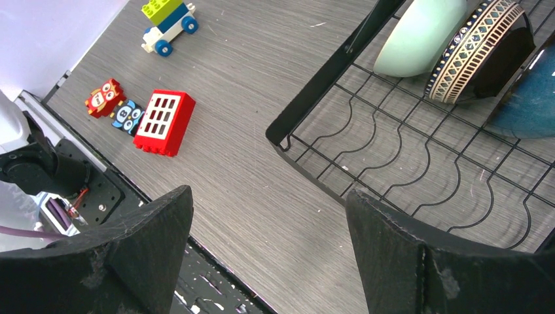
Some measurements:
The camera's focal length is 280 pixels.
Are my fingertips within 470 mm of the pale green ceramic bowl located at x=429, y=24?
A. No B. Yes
B

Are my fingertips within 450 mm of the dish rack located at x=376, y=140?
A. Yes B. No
A

